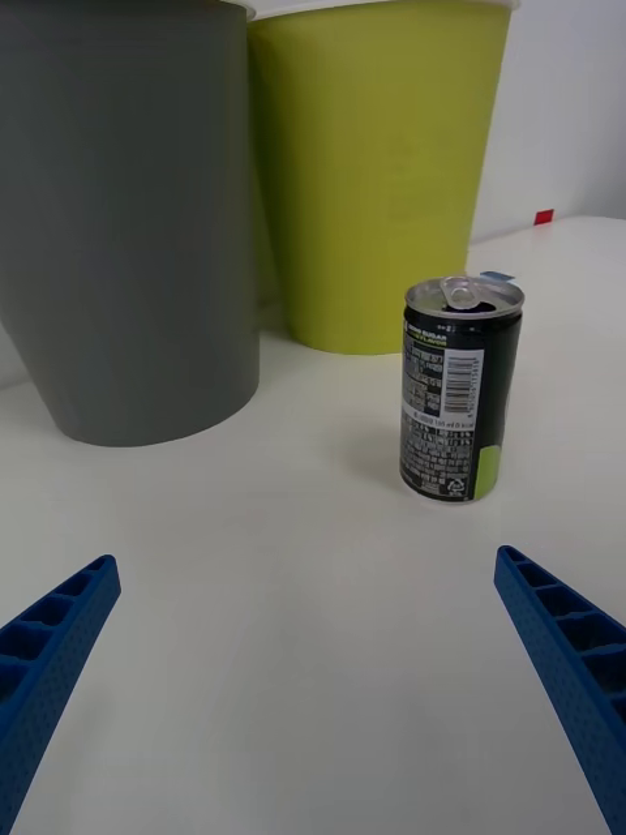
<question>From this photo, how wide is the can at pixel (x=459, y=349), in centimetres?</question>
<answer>4.7 cm</answer>
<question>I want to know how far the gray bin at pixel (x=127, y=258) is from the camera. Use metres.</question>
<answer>0.268 m</answer>
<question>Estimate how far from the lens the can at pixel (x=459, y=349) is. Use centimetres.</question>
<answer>21.6 cm</answer>
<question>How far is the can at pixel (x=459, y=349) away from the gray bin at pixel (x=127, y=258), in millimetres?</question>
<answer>177 mm</answer>
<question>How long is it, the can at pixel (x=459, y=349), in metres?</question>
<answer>0.110 m</answer>
